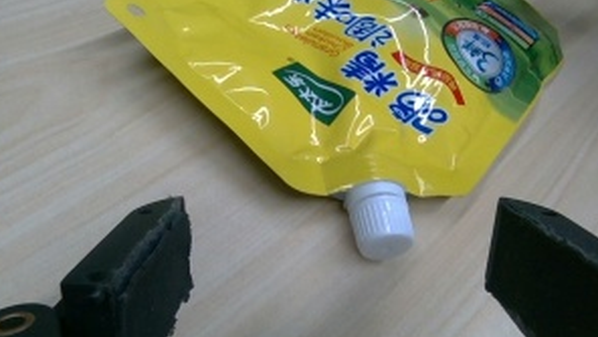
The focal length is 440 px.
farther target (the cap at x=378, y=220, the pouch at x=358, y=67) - The pouch.
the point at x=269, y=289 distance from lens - 144 mm.
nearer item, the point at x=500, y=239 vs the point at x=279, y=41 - The point at x=500, y=239.
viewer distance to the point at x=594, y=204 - 195 mm.
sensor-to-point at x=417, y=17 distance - 209 mm.
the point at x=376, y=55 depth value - 196 mm.
